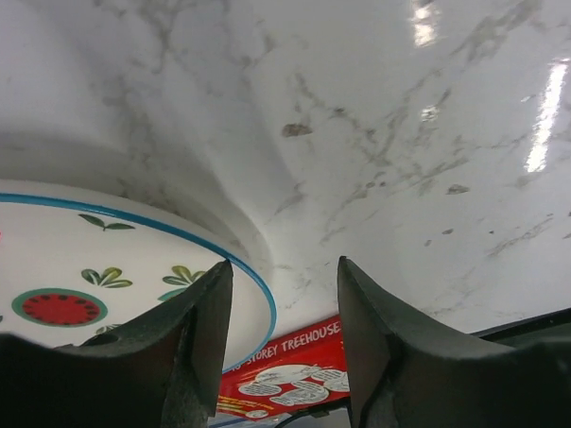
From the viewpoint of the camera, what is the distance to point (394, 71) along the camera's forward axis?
11.8 cm

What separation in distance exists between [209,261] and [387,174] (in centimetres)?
8.9

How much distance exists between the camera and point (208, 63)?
0.107m

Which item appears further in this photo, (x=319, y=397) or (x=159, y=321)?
(x=319, y=397)

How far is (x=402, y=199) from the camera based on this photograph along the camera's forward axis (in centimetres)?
16.8

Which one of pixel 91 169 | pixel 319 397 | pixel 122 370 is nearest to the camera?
pixel 122 370

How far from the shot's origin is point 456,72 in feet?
0.396

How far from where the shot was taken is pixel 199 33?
10.1 centimetres

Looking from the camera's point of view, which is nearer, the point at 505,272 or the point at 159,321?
the point at 159,321

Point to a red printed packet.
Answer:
(283, 369)

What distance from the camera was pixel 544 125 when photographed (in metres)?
0.144

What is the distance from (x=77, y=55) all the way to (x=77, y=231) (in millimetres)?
73

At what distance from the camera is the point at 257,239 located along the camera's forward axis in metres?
0.176

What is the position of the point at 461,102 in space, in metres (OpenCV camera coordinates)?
(0.062, -0.040, 0.130)

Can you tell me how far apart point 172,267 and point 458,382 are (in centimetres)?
15.0

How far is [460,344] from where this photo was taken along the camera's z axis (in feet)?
0.211

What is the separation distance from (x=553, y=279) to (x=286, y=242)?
0.209 meters

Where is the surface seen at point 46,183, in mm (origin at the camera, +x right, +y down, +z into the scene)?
(-84, -11, 130)
